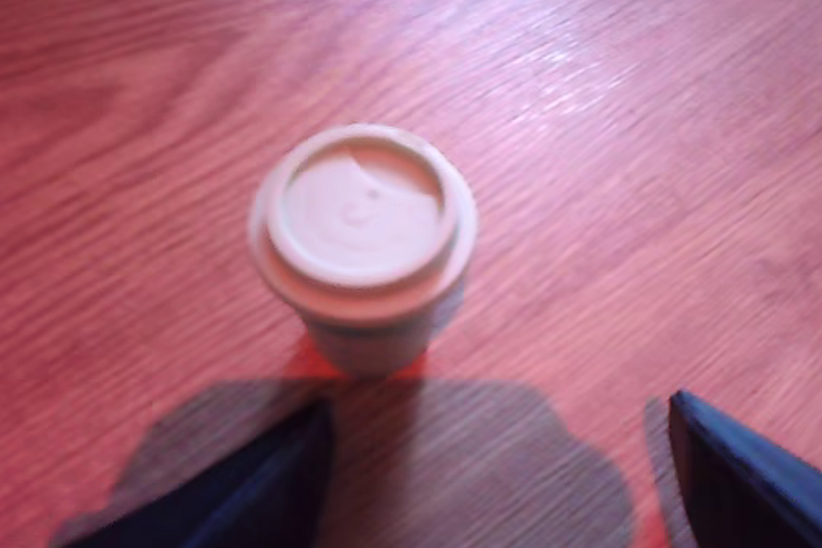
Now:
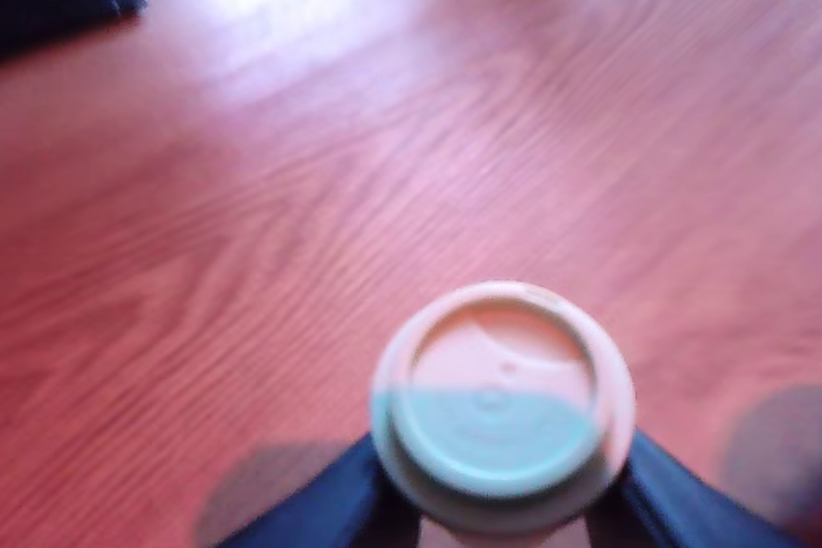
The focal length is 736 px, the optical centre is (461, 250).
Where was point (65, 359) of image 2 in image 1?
[4, 146]
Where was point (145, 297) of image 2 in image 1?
[121, 87]
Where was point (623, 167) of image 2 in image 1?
[776, 16]
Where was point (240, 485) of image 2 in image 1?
[207, 336]
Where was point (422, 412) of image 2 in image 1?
moved
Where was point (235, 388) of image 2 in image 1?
[221, 213]
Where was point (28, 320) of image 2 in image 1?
out of view
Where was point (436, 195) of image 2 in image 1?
[522, 18]
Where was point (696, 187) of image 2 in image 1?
out of view
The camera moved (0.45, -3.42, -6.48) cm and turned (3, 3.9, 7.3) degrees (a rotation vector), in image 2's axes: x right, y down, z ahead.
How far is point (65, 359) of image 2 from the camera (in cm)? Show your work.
In image 1: (4, 146)
Lens distortion: small
Without the rotation = (4, 146) rotated by (-3, -3.9, -7.3) degrees = (-74, 246)
Shift in x = -74 - 65 = -139 px
Pixels from centre = -74 - 461 = -535 px
Depth = (focal length * move right - pixels from centre * move ahead) / shift = (736 * 0.45 - (-535) * (-6.48)) / (-139) = (331.2 - 3466.8) / (-139) = -3135.6 / (-139) = 22.6 cm
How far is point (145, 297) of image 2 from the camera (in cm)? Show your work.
In image 1: (121, 87)
Lens distortion: small
Without the rotation = (121, 87) rotated by (-3, -3.9, -7.3) degrees = (45, 171)
Shift in y = 171 - 297 = -126 px
Pixels from centre = 171 - 250 = -79 px
Depth = (focal length * move down - pixels from centre * move ahead) / shift = (736 * (-3.42) - (-79) * (-6.48)) / (-126) = (-2517.12 - 511.92) / (-126) = -3029.04 / (-126) = 24.0 cm
